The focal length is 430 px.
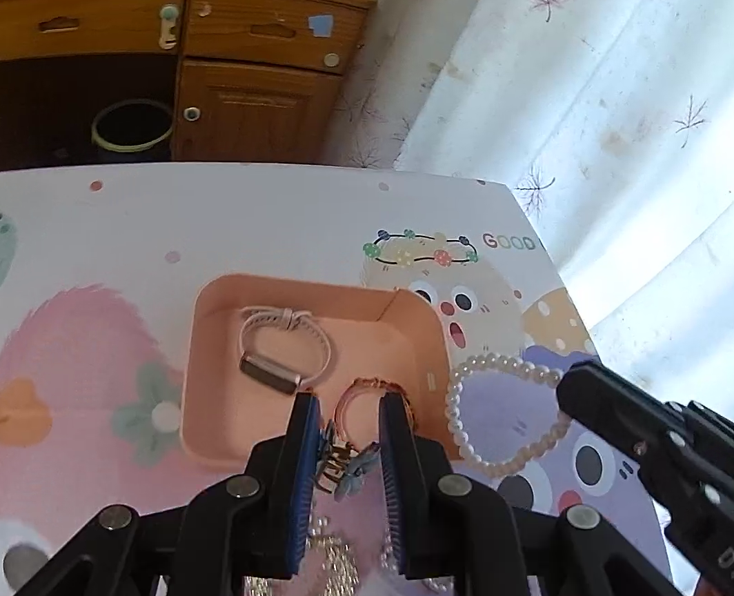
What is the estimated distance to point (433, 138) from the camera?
568 mm

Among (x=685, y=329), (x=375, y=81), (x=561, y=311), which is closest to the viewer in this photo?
(x=685, y=329)

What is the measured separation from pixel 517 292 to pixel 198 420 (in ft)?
1.116

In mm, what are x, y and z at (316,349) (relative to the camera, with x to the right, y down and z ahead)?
(-38, 39, 318)

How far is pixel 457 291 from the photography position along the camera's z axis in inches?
15.93

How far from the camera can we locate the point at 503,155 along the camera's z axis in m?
0.546

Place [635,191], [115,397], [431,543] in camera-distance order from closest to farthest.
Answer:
[431,543] < [115,397] < [635,191]

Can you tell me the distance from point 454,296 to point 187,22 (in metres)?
0.670

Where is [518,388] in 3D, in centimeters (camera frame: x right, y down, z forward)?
(14.0, 8.3, 36.7)

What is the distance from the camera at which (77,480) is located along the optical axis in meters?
0.205

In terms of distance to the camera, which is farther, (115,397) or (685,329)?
(685,329)

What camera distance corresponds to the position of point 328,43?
2.353ft

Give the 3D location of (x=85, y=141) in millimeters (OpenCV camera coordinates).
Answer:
(-812, -453, 970)

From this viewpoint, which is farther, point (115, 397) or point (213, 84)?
point (213, 84)

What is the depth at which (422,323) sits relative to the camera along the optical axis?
0.325 metres

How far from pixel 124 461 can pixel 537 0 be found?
2.012 ft

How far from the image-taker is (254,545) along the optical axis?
2.64 inches

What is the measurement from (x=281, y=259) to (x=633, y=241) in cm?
35.9

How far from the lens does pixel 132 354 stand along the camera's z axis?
26.4 centimetres

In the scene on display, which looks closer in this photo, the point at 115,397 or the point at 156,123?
the point at 115,397

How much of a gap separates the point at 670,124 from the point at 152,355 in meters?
0.509

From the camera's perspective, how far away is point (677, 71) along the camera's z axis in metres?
0.286

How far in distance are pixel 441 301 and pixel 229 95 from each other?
2.162ft
